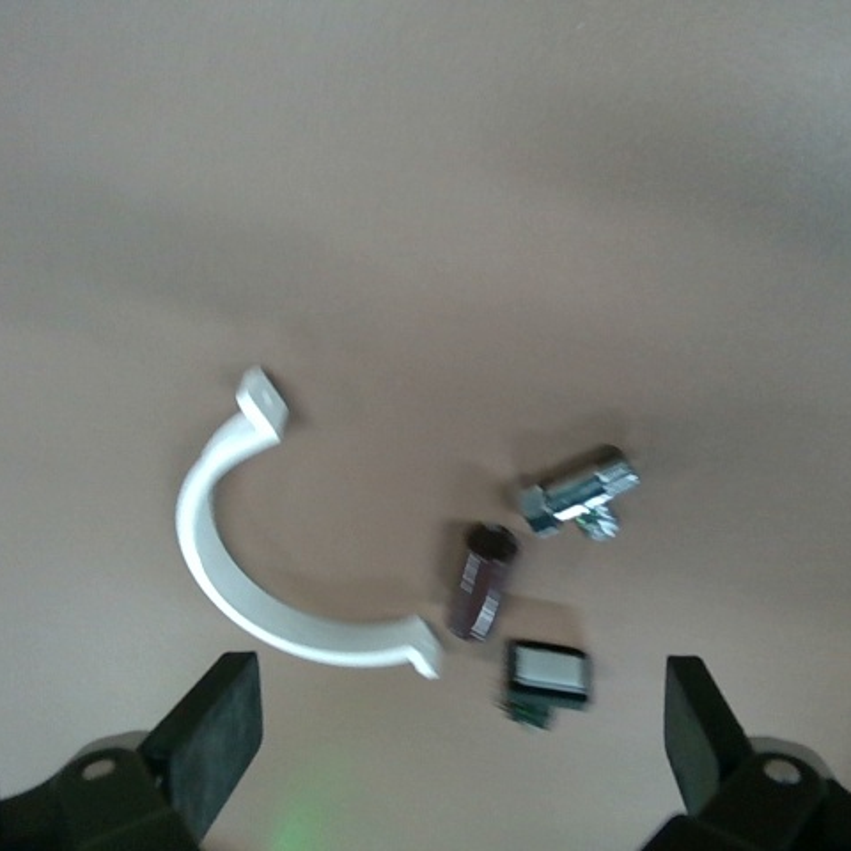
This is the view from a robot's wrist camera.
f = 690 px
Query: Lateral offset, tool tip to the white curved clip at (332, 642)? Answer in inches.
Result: left: 3.6 inches
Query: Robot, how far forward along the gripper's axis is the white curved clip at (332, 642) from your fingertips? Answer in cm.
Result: around 22.6 centimetres
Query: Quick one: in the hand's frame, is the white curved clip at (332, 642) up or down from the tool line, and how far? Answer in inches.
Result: down: 3.1 inches
